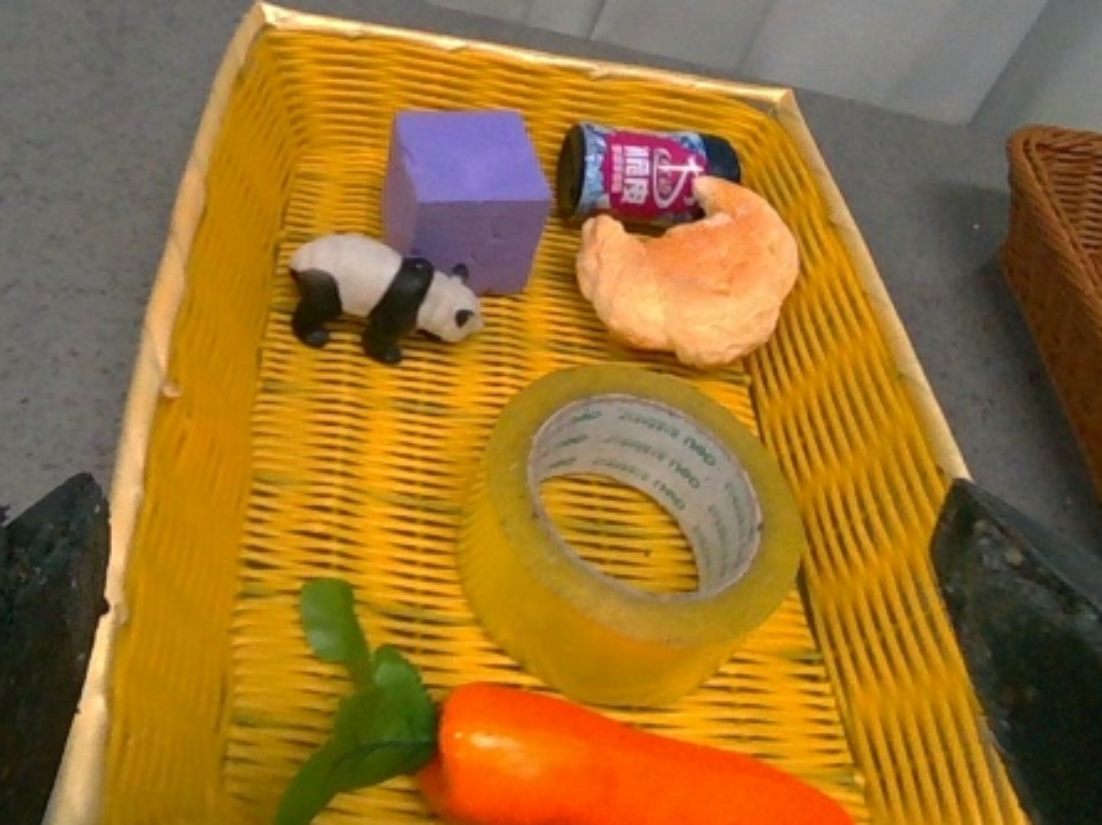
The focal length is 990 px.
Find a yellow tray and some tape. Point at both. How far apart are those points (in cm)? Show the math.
Yellow tray: at (281, 464), depth: about 37.1 cm
Tape: at (605, 640), depth: about 30.0 cm
Difference across the image: about 11.7 cm
Depth difference = 37.1 - 30.0 = 7.1 cm
Distance = sqrt(difference across the image^2 + depth difference^2) = sqrt(11.7^2 + 7.1^2) = 13.7 cm
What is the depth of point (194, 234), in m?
0.362
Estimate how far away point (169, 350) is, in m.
0.319
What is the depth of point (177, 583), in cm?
29.1
